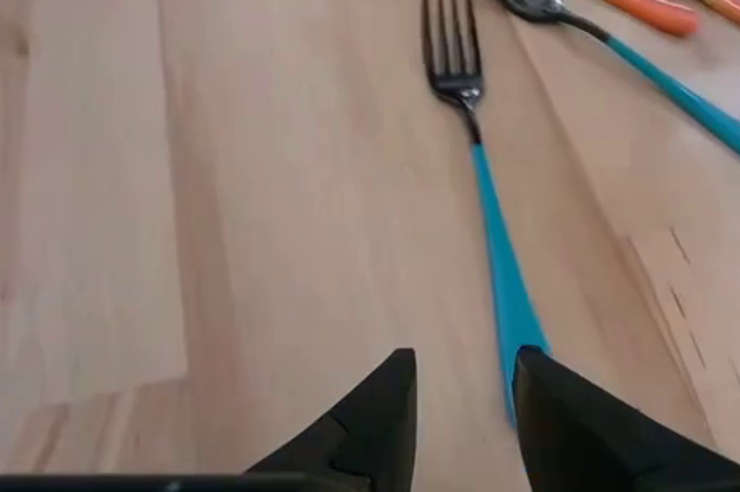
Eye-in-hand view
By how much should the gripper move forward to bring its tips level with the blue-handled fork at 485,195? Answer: 3.0 inches
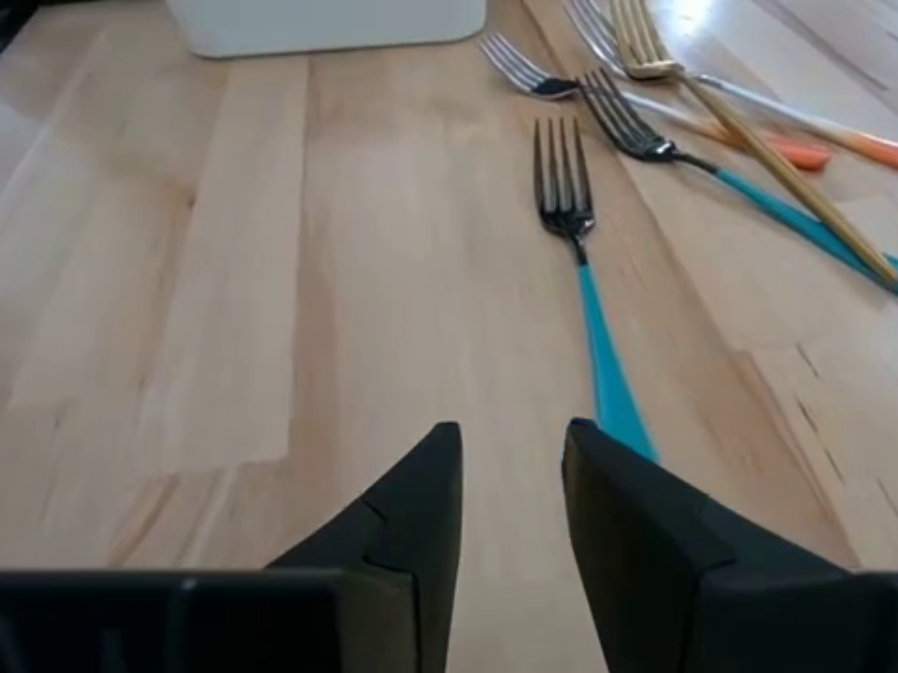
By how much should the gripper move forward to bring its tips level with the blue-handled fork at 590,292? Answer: 4.2 inches
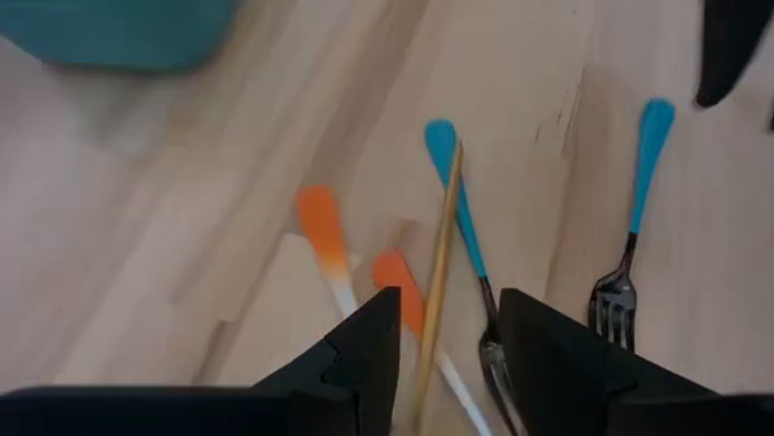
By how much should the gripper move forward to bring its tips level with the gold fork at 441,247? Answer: 4.0 inches
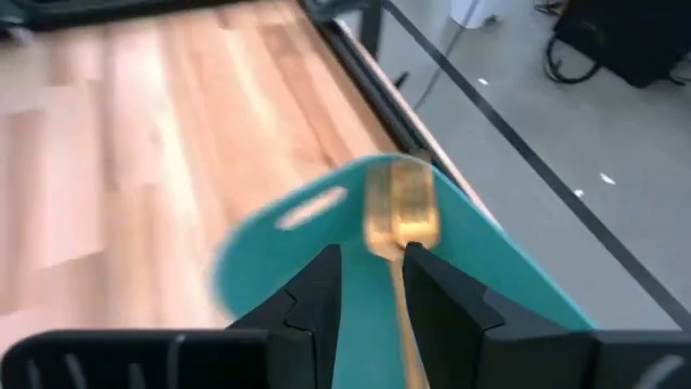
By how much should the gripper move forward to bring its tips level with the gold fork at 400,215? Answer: 3.9 inches
